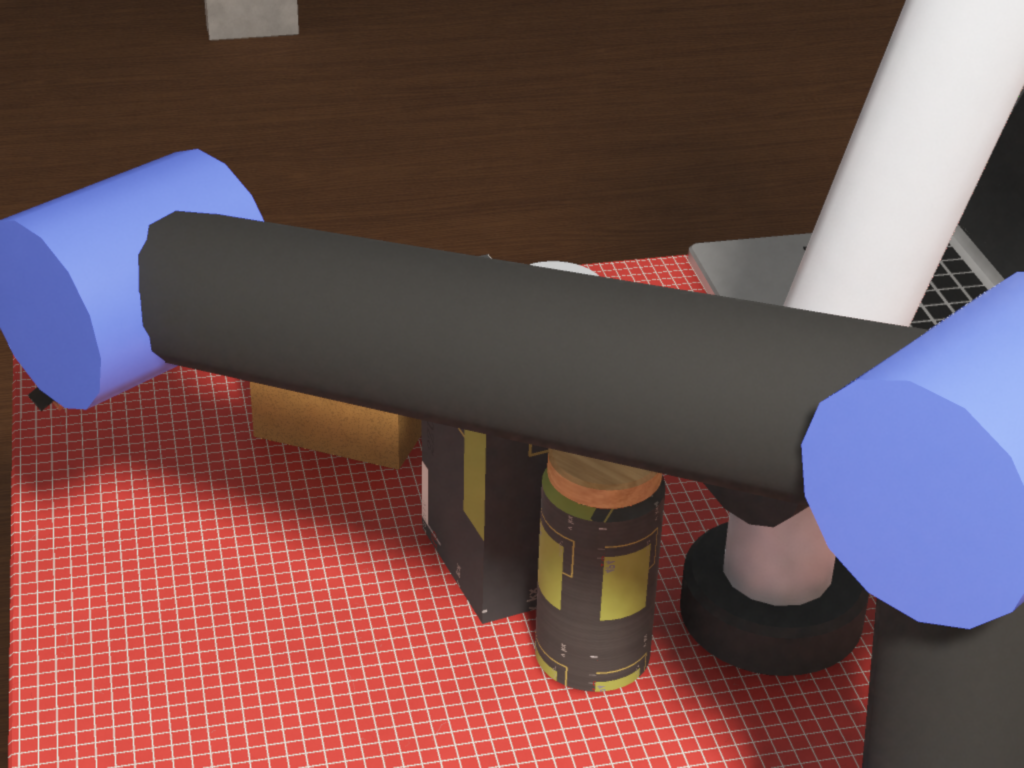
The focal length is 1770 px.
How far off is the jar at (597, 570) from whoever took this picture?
~0.890 meters
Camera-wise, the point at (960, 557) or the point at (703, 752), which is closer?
the point at (960, 557)
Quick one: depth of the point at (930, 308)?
~1.250 meters
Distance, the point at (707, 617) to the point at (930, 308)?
~0.392 meters
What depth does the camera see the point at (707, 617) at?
~0.957 meters
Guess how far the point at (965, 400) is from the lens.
~0.526 meters
